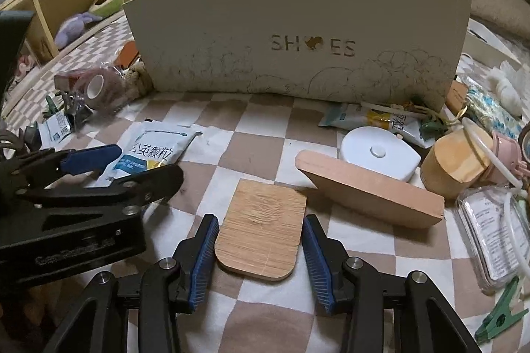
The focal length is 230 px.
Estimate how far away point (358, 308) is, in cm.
5.4
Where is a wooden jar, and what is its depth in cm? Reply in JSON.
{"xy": [453, 164], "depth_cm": 10.6}
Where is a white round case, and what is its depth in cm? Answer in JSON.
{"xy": [376, 153], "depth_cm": 13.3}
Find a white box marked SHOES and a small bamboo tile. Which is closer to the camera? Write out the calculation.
White box marked SHOES: pixel (296, 21), depth ≈ 13.8 cm
Small bamboo tile: pixel (261, 233), depth ≈ 11.0 cm
Comparison: 11.0 < 13.8
Closer to the camera: small bamboo tile
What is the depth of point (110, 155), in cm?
15.6
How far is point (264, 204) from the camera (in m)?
0.12
